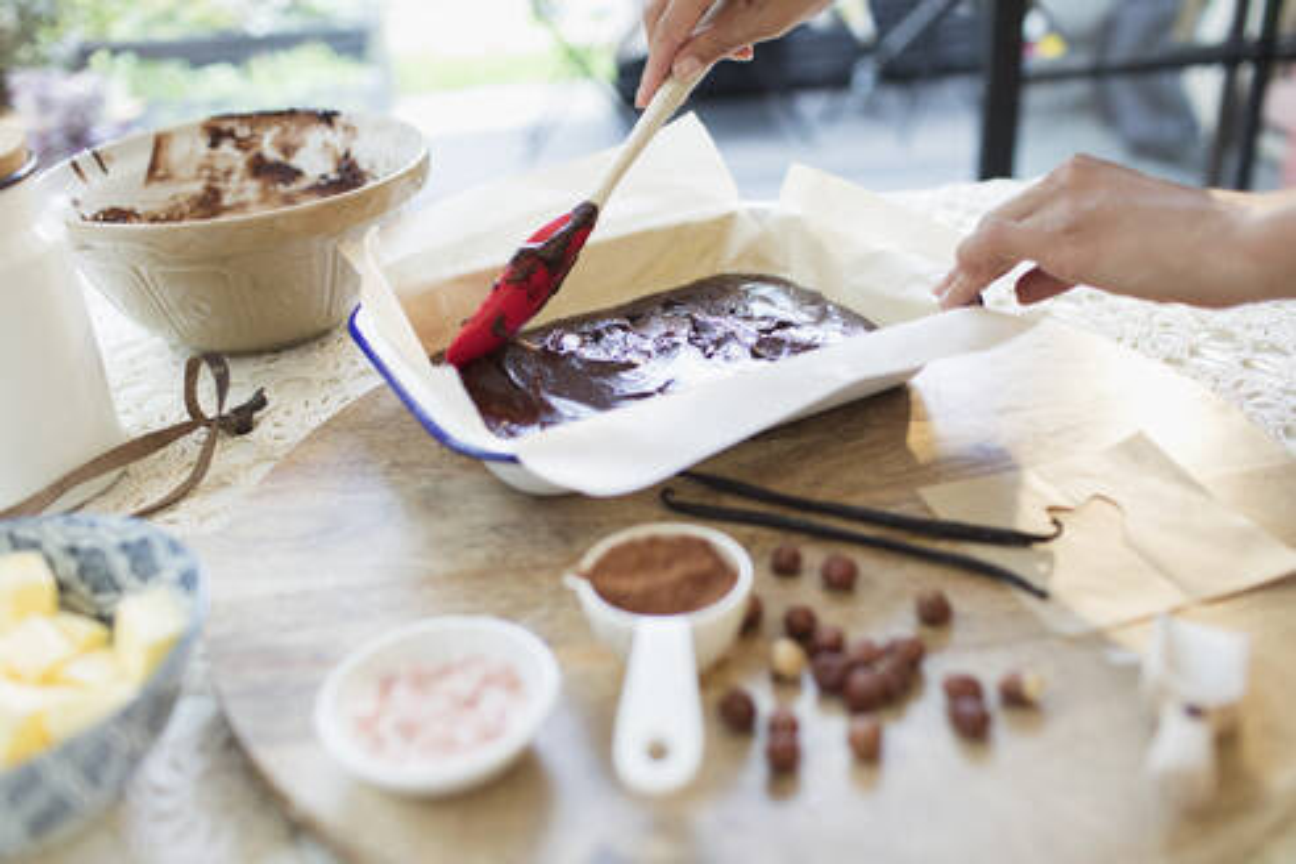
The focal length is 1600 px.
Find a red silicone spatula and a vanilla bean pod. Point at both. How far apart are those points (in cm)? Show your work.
Red silicone spatula: at (557, 246), depth ≈ 79.0 cm
Vanilla bean pod: at (849, 538), depth ≈ 66.6 cm
Offset in the image plane ≈ 18.7 cm
Depth offset = 79.0 - 66.6 = 12.4 cm
Straight-line distance = sqrt(offset in the image plane^2 + depth offset^2) = sqrt(18.7^2 + 12.4^2) = 22.4 cm
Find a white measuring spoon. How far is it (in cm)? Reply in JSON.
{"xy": [662, 665], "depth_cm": 55.9}
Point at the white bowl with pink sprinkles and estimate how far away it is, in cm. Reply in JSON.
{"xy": [438, 704], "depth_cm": 56.9}
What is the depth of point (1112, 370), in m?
0.78
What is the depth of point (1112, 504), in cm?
67.5
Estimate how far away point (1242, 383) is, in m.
0.79
